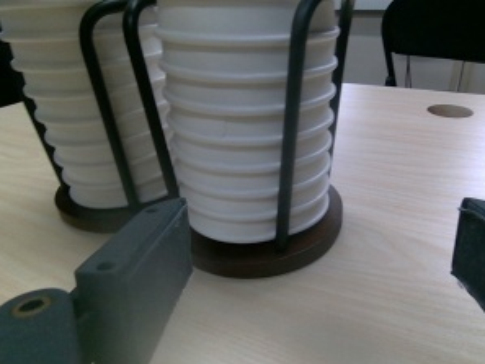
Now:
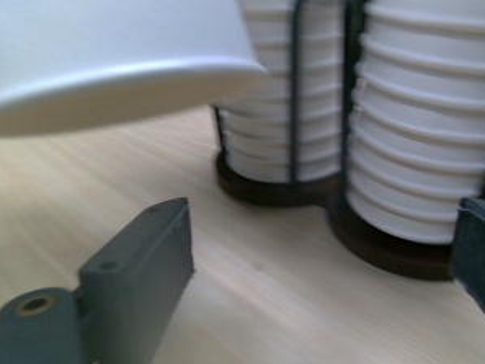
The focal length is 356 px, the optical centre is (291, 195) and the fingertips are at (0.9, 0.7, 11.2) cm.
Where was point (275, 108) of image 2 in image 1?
[98, 134]
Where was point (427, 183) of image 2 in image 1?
[238, 187]
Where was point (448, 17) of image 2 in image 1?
[212, 35]
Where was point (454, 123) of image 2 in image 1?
[243, 129]
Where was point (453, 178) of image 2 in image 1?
[259, 179]
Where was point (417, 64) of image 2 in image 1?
[194, 80]
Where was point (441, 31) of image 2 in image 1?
[210, 48]
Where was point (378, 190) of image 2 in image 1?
[200, 201]
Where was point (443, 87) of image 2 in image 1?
[224, 98]
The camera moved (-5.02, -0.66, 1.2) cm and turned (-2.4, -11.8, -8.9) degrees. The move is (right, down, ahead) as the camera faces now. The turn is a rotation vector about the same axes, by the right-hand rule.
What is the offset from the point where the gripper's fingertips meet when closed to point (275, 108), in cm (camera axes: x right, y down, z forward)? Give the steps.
Match in image 1: (98, 134)
Lens distortion: small
Corrected for the turn = (98, 134) rotated by (2.4, 11.8, 8.9) degrees = (195, 102)
Disparity in x = 195 - 275 = -80 px
Pixels from centre = 195 - 291 = -96 px
Depth = (focal length * move right - pixels from centre * move ahead) / disparity = (356 * (-5.02) - (-96) * 1.2) / (-80) = (-1787.12 - (-115.2)) / (-80) = -1671.92 / (-80) = 20.9 cm
Right of the camera = (x - centre x) * depth / focal length = (275 - 291) * 20.9 / 356 = -0.9 cm
Down from the camera = (y - centre y) * depth / focal length = (108 - 195) * 20.9 / 356 = -5.1 cm
From the fingertips = (right, down, depth) - fingertips = (-0.9, -5.1, 20.9) - (0.9, 0.7, 11.2) = (-1.8, -5.8, 9.7) cm
Would the fingertips close on that exact spot? no
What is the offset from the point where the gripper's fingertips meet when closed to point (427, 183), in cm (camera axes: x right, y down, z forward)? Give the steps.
Match in image 1: (238, 187)
Lens distortion: small
Corrected for the turn = (238, 187) rotated by (2.4, 11.8, 8.9) degrees = (314, 170)
Disparity in x = 314 - 427 = -113 px
Pixels from centre = 314 - 291 = 23 px
Depth = (focal length * move right - pixels from centre * move ahead) / disparity = (356 * (-5.02) - 23 * 1.2) / (-113) = (-1787.12 - 27.6) / (-113) = -1814.72 / (-113) = 16.1 cm
Right of the camera = (x - centre x) * depth / focal length = (427 - 291) * 16.1 / 356 = 6.2 cm
Down from the camera = (y - centre y) * depth / focal length = (183 - 195) * 16.1 / 356 = -0.5 cm
From the fingertips = (right, down, depth) - fingertips = (6.2, -0.5, 16.1) - (0.9, 0.7, 11.2) = (5.3, -1.2, 4.9) cm
Would the fingertips close on that exact spot? no
